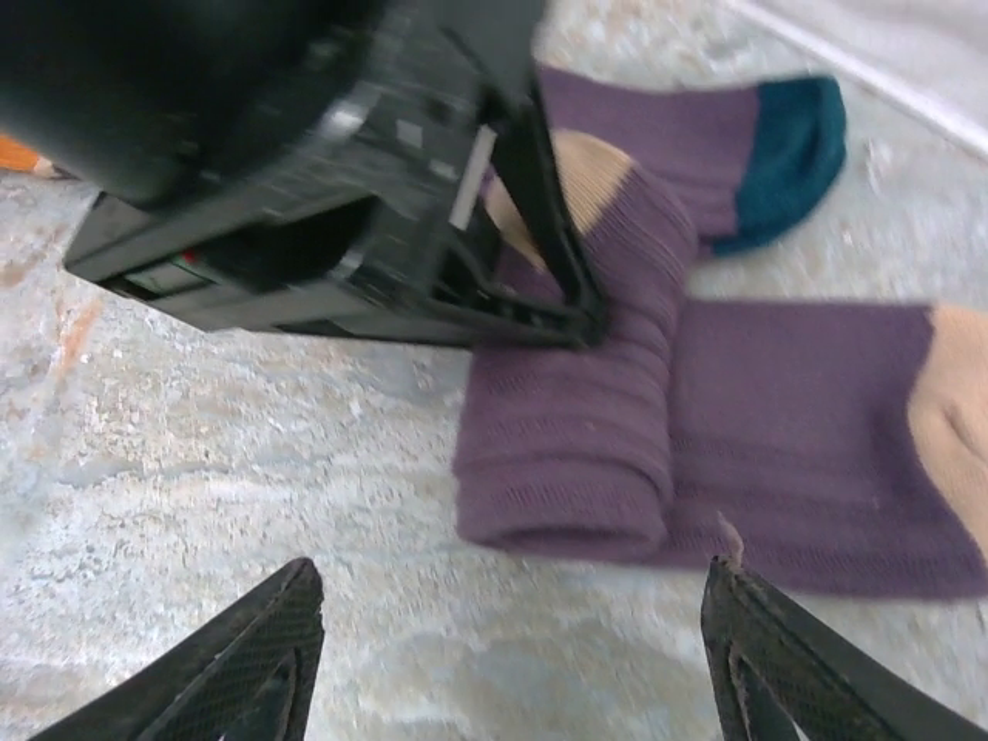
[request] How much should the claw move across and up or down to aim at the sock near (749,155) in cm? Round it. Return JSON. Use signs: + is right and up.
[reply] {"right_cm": 8, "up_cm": 5}
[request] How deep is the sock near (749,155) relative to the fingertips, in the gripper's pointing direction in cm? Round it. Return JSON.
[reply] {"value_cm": 13}
